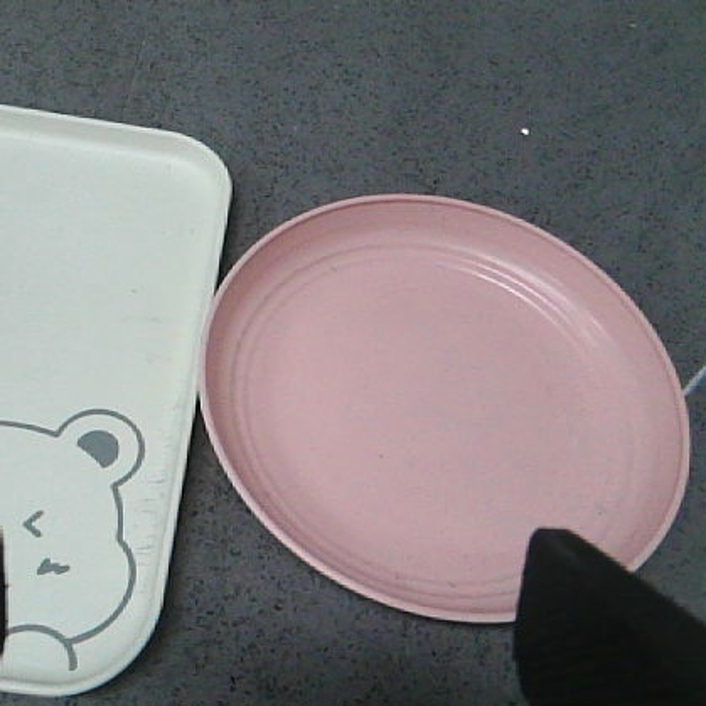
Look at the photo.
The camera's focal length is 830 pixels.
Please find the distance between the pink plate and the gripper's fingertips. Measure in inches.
10.0 inches
